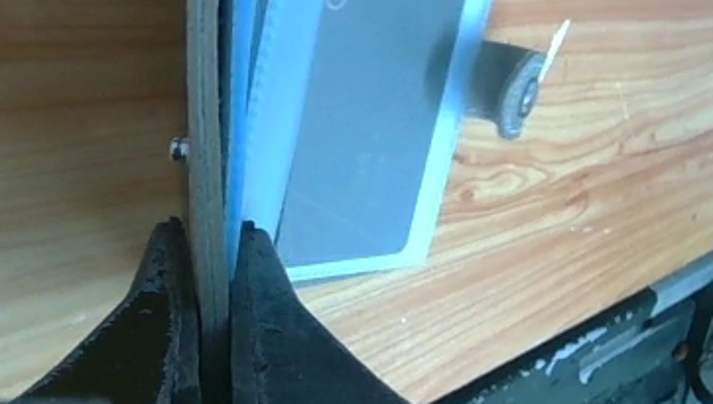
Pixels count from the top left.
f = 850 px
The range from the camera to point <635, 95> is 318 mm.
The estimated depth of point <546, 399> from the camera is 361 mm.
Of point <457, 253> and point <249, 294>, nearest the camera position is point <249, 294>.
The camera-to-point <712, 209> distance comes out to 422 mm.
